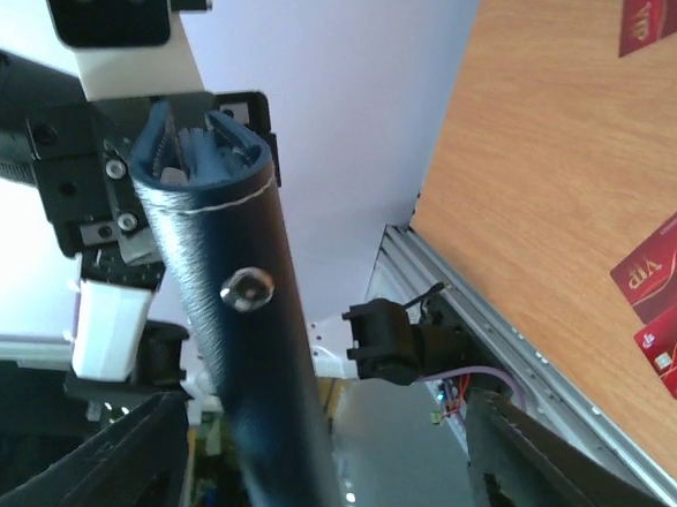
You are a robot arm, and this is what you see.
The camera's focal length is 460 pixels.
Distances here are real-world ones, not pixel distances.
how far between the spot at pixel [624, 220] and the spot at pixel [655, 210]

2.7cm.

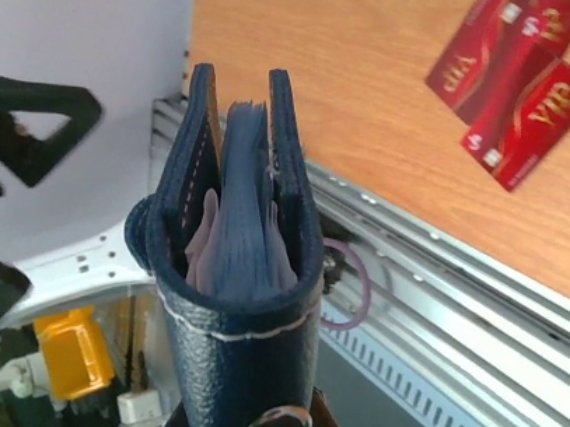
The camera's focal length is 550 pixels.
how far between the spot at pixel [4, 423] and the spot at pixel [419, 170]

472.3cm.

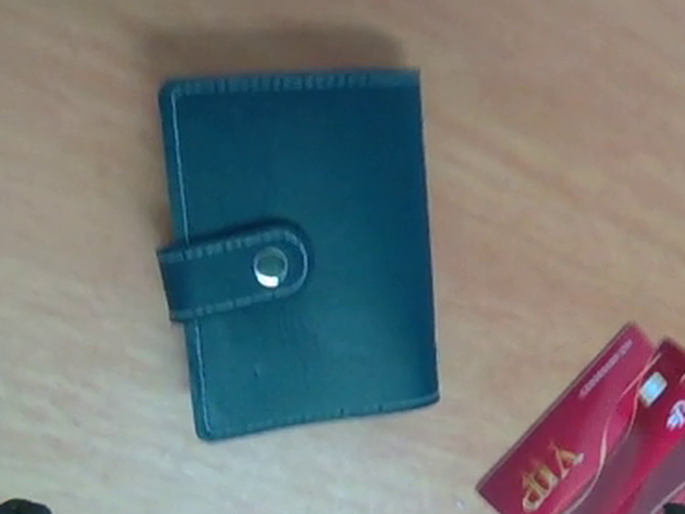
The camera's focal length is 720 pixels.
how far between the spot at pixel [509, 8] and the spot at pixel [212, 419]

15.7cm.

